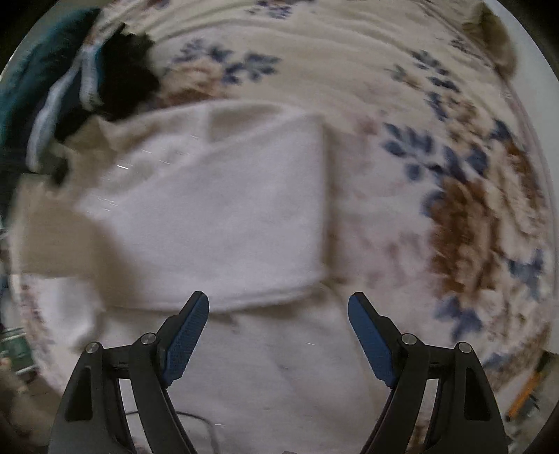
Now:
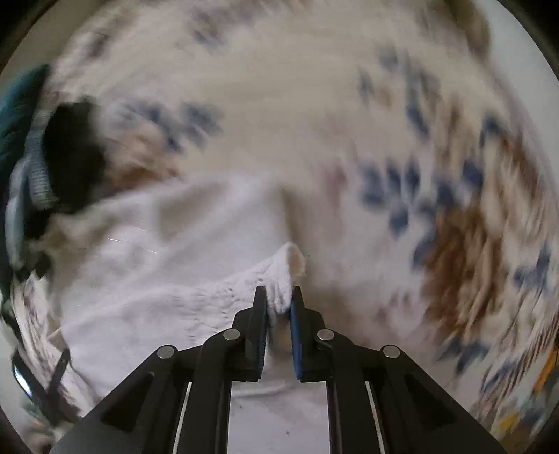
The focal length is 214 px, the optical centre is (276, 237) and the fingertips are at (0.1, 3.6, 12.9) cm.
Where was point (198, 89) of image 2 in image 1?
[257, 40]
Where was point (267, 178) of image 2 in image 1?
[311, 112]
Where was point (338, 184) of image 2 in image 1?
[367, 132]
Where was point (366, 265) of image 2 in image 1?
[384, 200]
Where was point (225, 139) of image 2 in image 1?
[279, 79]
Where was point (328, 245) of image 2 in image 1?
[355, 175]
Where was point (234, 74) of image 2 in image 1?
[290, 36]
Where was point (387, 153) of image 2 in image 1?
[409, 122]
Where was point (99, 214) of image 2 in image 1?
[141, 121]
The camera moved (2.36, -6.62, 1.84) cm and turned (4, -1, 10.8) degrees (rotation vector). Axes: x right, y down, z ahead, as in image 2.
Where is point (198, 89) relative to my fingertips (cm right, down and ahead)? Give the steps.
Same point in image 1: (257, 40)
Lens distortion: large, but it mostly cancels out here
Without the rotation = (257, 40) rotated by (-4, 1, -10.8) degrees = (229, 73)
Parallax in x = 229 − 198 = 31 px
Pixels from centre = 229 − 276 = -47 px
Depth = (focal length × move right − pixels from centre × move ahead) ÷ parallax = (214 × 2.36 − (-47) × 1.84) ÷ 31 = (505.04 − (-86.48)) ÷ 31 = 591.52 ÷ 31 = 19.1 cm
Right of the camera ≈ -9.0 cm
Down from the camera ≈ -17.2 cm
From the fingertips = (right, down, depth) − fingertips = (-9.0, -17.2, 19.1) − (0.1, 3.6, 12.9) = (-9.1, -20.8, 6.2) cm
If I closed now, would that point be between the fingertips? no
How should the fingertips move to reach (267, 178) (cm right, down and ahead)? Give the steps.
Same point in image 1: (311, 112)
Lens distortion: too large to triangulate
Depth by eye ≈ 17.8 cm
Right of the camera ≈ -0.8 cm
Down from the camera ≈ -5.1 cm
From the fingertips = (right, down, depth) − fingertips = (-0.8, -5.1, 17.8) − (0.1, 3.6, 12.9) = (-0.9, -8.7, 4.9) cm
If I closed now, would that point be between the fingertips? no
